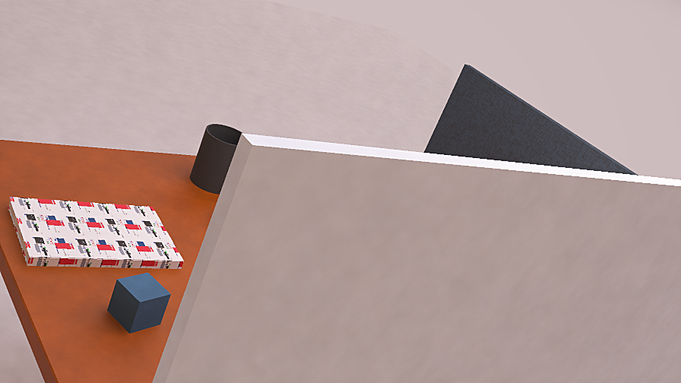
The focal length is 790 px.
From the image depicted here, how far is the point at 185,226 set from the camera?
1420mm

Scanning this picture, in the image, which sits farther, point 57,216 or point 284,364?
point 57,216

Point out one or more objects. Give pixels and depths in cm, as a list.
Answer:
- book (91,235): 125.1 cm
- mug (214,157): 154.3 cm
- cube (138,302): 108.1 cm

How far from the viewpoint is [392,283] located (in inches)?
33.20

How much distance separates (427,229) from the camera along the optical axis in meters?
0.82

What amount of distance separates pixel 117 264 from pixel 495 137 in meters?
1.04

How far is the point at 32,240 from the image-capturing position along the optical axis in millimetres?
1179

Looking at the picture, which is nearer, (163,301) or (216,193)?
(163,301)

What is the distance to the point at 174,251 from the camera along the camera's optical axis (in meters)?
1.30

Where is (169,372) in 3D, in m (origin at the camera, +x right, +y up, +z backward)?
(-0.158, -0.167, -0.729)

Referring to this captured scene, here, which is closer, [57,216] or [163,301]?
[163,301]

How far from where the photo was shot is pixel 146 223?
52.99 inches

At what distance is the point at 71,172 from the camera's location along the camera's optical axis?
1437 mm

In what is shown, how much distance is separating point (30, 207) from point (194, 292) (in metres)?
0.67

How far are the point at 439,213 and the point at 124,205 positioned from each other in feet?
2.38

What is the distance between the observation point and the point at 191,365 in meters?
0.74

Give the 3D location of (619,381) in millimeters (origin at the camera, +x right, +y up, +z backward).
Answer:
(476, -324, -1350)

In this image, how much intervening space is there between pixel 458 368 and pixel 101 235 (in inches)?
23.90
